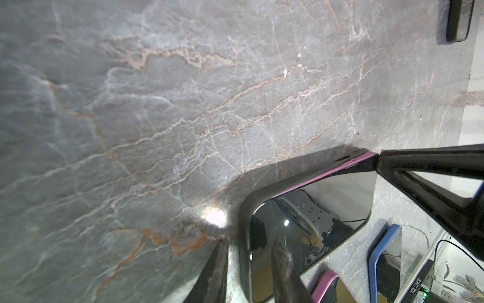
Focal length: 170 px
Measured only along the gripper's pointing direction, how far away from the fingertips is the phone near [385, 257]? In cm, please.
about 7.3 cm
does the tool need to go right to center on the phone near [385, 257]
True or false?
true
